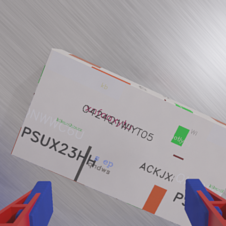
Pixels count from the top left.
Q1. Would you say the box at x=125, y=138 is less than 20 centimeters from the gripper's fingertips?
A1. Yes.

